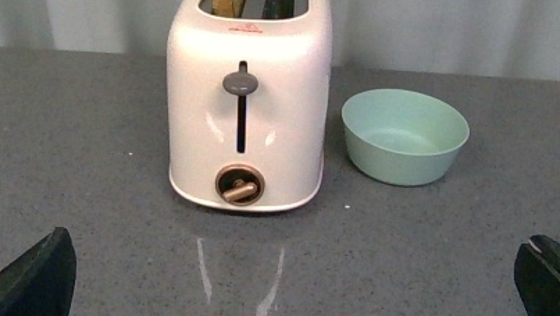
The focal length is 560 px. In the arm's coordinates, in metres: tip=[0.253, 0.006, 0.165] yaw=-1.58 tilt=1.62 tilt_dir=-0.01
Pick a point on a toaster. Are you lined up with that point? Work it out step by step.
Toaster: pixel (249, 74)
Where the gripper would land, going straight down: below the picture
Offset right in the picture ≈ -0.001 m
Offset up in the picture ≈ 0.279 m
Picture right, in the arm's axes = (cos(yaw), sin(yaw)) = (cos(-1.58), sin(-1.58)) = (-0.009, -1.000)
Picture up, in the arm's axes = (-sin(yaw), cos(yaw)) = (1.000, -0.009)
Move = offset right × picture right + offset up × picture up = -0.001 × (-0.009, -1.000) + 0.279 × (1.000, -0.009) = (0.279, -0.002) m
Goal = tip + move = (0.253, 0.006) + (0.279, -0.002) = (0.532, 0.004) m
Distance to move = √(0.279² + (-0.002)²) = 0.279 m
Lined up (within 0.02 m)? 0.279 ≥ 0.02, so no
